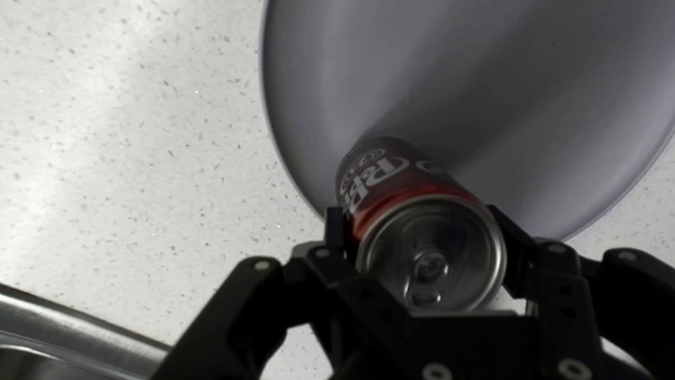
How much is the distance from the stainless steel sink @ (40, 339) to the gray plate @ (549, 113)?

About 15 inches

